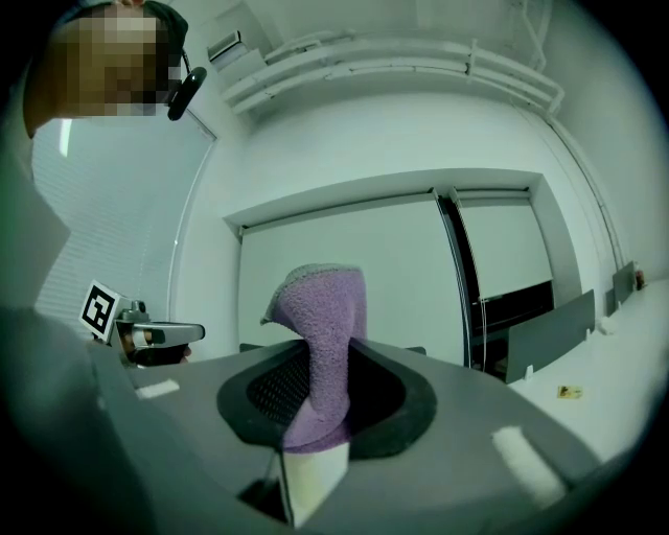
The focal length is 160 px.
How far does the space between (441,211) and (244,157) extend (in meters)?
1.538

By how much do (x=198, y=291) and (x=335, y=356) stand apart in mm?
988

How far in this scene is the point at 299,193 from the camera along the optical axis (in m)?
0.830

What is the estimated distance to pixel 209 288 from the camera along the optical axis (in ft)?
2.620

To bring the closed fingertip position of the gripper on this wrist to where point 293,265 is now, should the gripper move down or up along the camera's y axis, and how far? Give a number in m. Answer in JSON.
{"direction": "up", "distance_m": 0.047}

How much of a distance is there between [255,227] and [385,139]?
1019 mm

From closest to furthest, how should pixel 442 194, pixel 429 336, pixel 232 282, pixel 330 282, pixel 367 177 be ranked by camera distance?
1. pixel 330 282
2. pixel 429 336
3. pixel 367 177
4. pixel 442 194
5. pixel 232 282

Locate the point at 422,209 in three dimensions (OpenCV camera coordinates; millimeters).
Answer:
(502, -306, 776)

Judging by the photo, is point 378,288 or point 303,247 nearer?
point 378,288

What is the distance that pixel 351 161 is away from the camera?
2.569ft

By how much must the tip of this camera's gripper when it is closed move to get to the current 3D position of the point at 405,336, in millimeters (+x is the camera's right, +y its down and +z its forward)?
(352, 287, 562)

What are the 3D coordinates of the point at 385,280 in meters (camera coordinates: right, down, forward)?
(0.262, 0.077, 0.750)

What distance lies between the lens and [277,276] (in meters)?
0.906

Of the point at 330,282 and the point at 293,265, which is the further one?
the point at 293,265

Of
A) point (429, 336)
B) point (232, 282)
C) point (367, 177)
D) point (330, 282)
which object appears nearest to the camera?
point (330, 282)

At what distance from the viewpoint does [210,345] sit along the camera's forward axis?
2.375ft

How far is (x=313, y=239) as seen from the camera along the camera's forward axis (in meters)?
0.900

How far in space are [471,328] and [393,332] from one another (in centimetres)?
42.4

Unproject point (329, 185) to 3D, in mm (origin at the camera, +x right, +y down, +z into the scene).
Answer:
(-10, -419, 782)

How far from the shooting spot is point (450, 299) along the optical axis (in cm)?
65.0

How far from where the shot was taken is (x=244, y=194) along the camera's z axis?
951 millimetres

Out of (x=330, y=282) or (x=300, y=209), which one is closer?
(x=330, y=282)

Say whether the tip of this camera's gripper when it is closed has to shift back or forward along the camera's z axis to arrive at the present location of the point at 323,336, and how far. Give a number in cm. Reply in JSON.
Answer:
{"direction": "back", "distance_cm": 1.8}

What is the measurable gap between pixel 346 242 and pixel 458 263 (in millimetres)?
600

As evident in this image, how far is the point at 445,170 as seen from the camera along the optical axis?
2.136ft

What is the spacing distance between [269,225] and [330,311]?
105.6 cm

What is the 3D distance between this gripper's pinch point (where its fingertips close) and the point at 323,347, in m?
0.018
